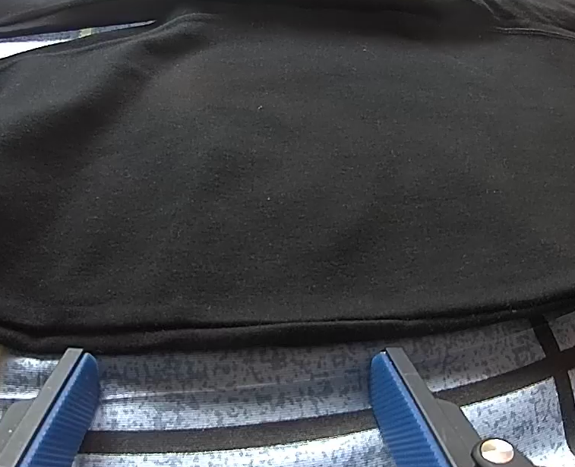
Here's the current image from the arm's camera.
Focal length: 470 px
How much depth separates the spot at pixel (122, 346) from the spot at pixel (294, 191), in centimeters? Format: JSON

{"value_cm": 3.1}

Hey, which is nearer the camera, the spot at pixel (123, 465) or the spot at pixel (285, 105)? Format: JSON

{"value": "spot at pixel (123, 465)"}

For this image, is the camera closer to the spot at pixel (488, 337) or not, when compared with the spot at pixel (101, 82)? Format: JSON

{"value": true}

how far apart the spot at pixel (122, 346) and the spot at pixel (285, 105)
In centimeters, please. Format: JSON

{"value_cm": 10.0}

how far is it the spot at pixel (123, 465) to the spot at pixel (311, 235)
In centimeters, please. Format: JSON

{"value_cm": 7.6}

